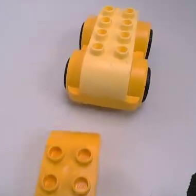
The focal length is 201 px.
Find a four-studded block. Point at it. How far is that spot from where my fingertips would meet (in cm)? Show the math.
Where the fingertips would meet: at (92, 185), depth ≈ 9.5 cm
Four-studded block: at (67, 185), depth ≈ 10.1 cm
Ahead = object depth − fingertip depth = 10.1 − 9.5 = 0.6 cm
Right of the fingertips ≈ -1.2 cm
Down from the fingertips ≈ 0.2 cm
Total distance = √(ahead² + right² + down²) = √(0.6² + (-1.2)² + 0.2²) = 1.4 cm
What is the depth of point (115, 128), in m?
0.148
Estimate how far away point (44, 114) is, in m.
0.154
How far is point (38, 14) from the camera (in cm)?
23.2
